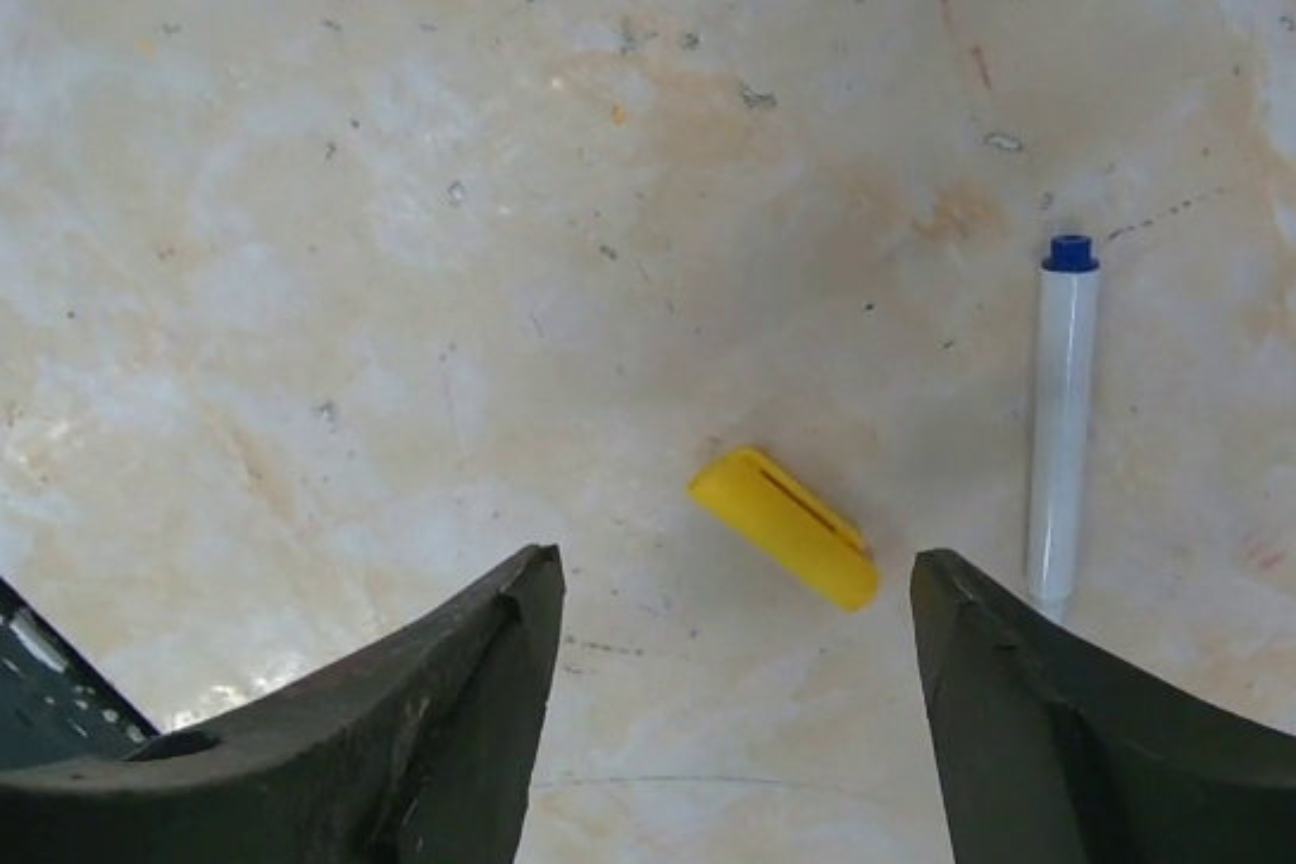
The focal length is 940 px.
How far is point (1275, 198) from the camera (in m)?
0.163
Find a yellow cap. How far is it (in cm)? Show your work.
Position in the image: (744, 486)
Edges: (713, 465), (875, 590)
Apparent size = √((875 - 713)² + (590 - 465)²) = 205 px
True size ≈ 4.2 cm
Distance from the camera = focal length · true size / apparent size = 940 · 4.2 / 205 = 19.3 cm
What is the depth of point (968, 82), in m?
0.157
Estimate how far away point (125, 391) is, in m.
0.180
